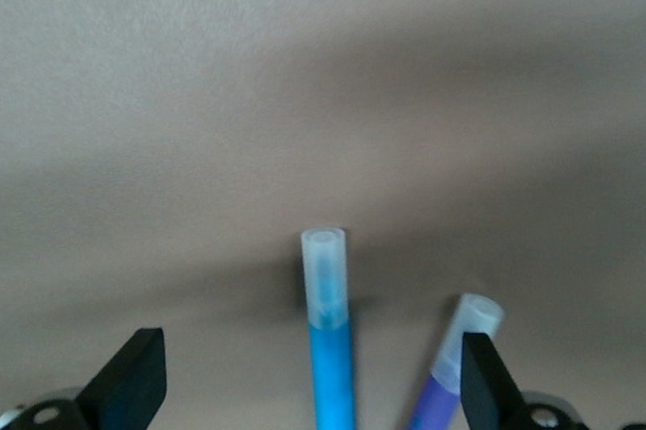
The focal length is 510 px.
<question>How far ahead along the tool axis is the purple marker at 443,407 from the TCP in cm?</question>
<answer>2.9</answer>
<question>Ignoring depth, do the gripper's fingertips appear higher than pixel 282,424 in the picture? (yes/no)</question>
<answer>Yes.</answer>
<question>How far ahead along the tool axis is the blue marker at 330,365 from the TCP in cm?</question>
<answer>2.7</answer>
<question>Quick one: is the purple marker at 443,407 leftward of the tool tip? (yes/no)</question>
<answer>No.</answer>
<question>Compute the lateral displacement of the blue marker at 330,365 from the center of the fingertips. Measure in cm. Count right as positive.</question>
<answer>+0.3</answer>
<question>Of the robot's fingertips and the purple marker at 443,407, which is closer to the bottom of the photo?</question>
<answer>The purple marker at 443,407.</answer>
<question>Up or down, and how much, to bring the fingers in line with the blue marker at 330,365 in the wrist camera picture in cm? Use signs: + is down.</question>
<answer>+2.2</answer>
